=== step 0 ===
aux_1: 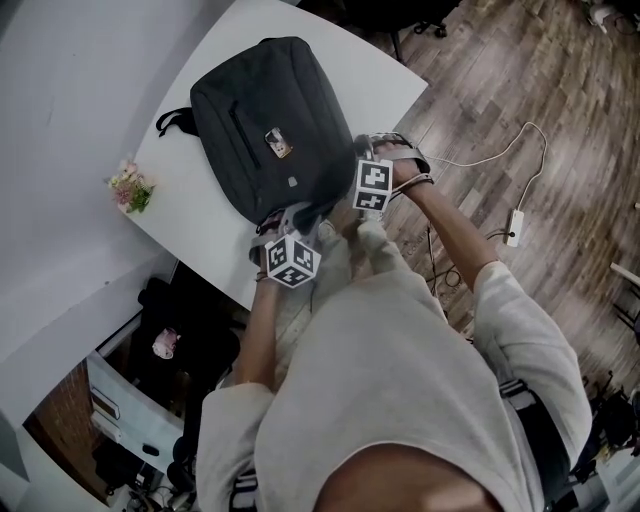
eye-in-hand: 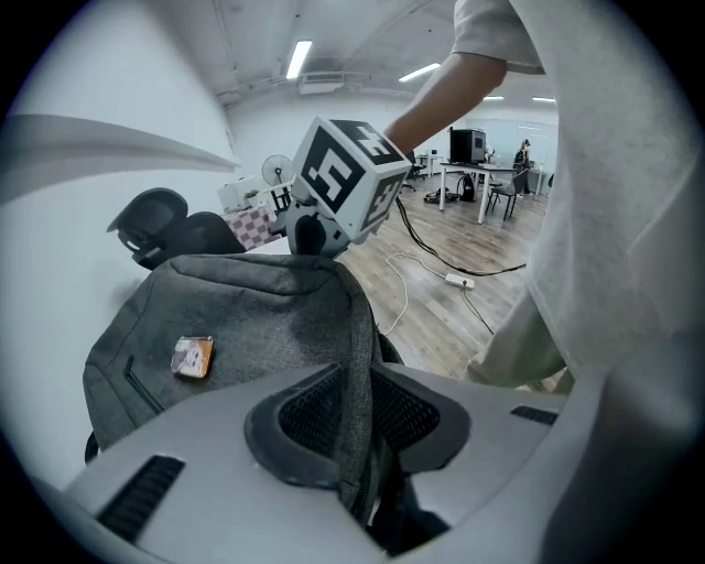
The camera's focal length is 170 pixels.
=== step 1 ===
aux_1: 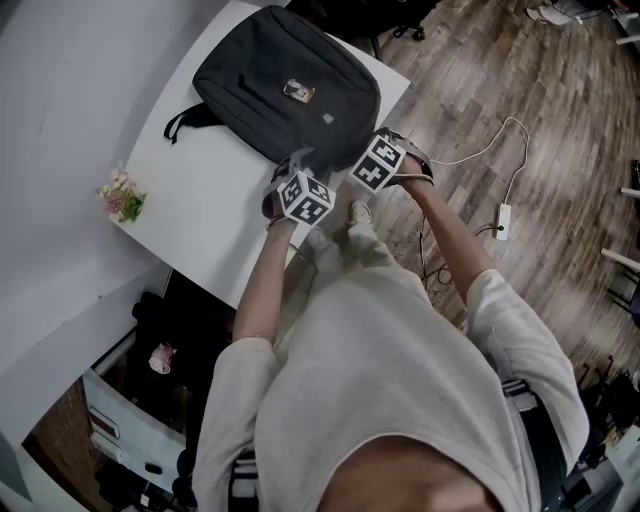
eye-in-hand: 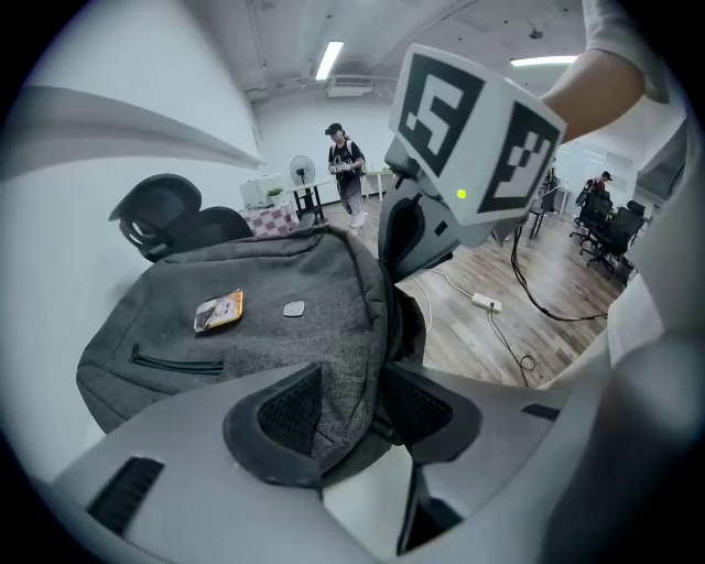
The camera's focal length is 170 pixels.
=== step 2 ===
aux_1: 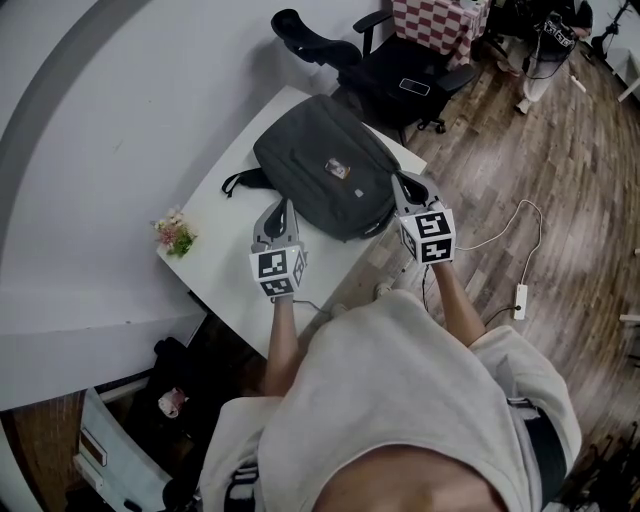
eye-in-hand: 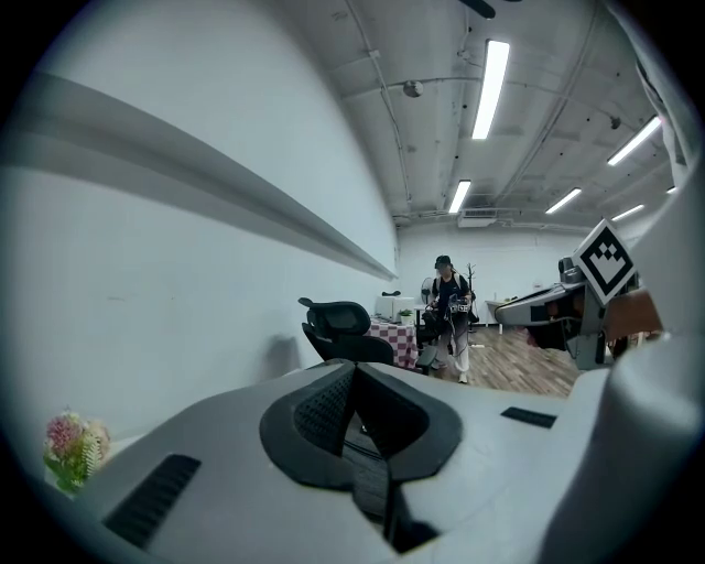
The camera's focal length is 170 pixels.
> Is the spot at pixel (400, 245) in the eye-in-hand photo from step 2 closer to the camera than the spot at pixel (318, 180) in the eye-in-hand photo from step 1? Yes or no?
No.
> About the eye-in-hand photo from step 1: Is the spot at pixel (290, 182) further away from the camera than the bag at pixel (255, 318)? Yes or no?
Yes.
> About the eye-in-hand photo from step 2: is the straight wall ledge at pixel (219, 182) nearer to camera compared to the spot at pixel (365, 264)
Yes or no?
Yes.
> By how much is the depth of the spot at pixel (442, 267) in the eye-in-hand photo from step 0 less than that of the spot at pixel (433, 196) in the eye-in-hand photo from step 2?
2.13 m.
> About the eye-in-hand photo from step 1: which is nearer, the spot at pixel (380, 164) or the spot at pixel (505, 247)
The spot at pixel (505, 247).
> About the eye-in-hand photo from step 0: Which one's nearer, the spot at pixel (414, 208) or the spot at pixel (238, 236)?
The spot at pixel (238, 236).
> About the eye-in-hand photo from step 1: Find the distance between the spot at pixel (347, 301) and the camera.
0.14 m.
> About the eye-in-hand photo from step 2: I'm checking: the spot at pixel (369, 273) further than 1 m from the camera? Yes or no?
Yes.
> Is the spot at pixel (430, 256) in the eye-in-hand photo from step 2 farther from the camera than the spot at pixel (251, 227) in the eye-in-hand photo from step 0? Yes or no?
Yes.
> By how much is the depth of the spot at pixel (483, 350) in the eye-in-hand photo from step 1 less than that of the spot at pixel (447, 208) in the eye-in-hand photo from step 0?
1.64 m.
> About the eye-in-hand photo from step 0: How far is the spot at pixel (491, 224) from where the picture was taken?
1.81 m.
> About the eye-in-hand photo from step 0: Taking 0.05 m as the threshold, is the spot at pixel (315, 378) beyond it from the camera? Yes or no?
Yes.
